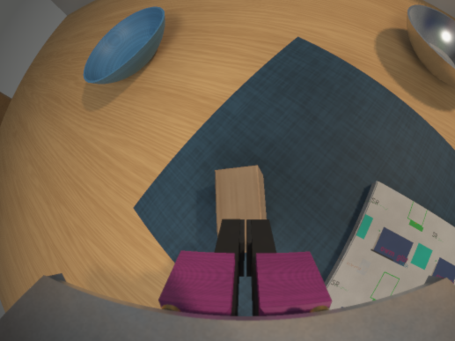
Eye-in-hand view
finger-to-bowl at (125, 47) gap = 34.0 cm.
finger-to-block at (239, 195) gap = 3.3 cm.
finger-to-point at (31, 202) gap = 43.9 cm.
finger-to-bowl at (436, 41) gap = 33.0 cm.
finger-to-point at (429, 92) gap = 23.6 cm.
finger-to-point at (196, 110) gap = 14.0 cm.
